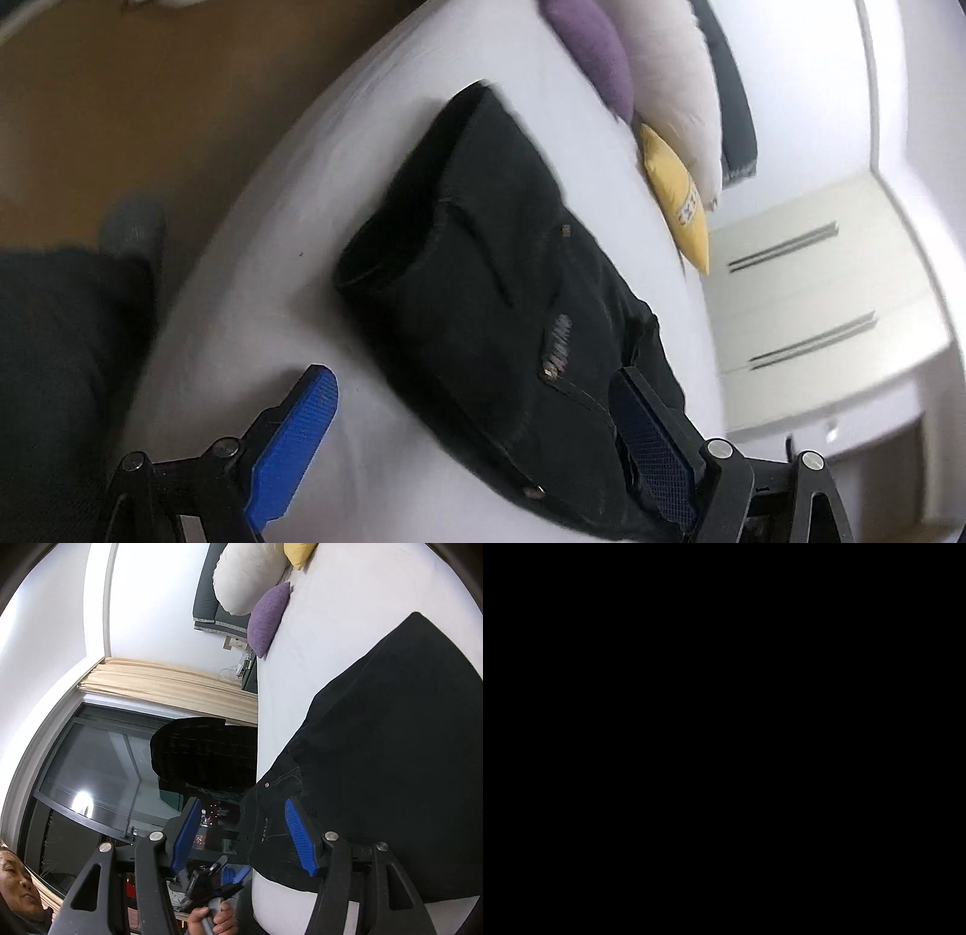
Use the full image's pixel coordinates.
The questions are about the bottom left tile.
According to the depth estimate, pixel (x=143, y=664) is 2.0m from the camera.
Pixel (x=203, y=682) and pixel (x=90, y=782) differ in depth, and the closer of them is pixel (x=90, y=782).
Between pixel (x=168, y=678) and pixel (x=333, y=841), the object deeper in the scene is pixel (x=168, y=678).
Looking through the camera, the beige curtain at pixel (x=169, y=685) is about 2.0m away.
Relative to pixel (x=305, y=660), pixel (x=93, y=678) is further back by 1.3m.
